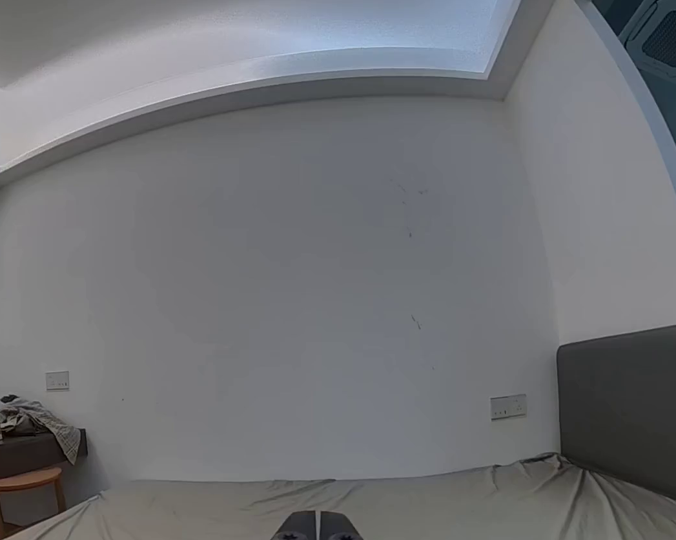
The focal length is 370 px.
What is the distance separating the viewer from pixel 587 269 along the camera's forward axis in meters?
1.288

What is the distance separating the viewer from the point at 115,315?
1.573 meters

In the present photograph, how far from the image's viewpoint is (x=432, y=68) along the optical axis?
1821 millimetres

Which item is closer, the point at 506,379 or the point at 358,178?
the point at 506,379

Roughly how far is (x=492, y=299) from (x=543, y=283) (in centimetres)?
28.7

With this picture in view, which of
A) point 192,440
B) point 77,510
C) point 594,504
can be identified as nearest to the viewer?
point 594,504

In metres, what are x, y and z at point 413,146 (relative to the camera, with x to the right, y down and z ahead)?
(0.374, -0.632, 1.787)

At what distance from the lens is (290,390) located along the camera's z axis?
1.457m

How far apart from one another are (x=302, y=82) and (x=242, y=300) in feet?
3.777

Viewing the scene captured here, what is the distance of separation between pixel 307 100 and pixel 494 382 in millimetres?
1683

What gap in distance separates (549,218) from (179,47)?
2.134 meters

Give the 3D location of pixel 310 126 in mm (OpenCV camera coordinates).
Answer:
(-131, -751, 1837)

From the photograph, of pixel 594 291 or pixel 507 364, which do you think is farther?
pixel 507 364

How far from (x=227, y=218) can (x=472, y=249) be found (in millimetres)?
1133

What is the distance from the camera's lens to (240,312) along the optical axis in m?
1.559

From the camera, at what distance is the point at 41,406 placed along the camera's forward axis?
4.384ft

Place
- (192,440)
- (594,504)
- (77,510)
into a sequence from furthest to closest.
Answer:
1. (192,440)
2. (77,510)
3. (594,504)

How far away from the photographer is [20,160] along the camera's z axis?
5.811ft

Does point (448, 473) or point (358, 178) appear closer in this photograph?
point (448, 473)

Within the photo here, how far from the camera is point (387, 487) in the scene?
3.966ft

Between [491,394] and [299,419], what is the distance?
83.4cm

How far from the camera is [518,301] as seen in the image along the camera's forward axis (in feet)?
5.076

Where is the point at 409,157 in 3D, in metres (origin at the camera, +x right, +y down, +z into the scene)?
(0.346, -0.565, 1.767)
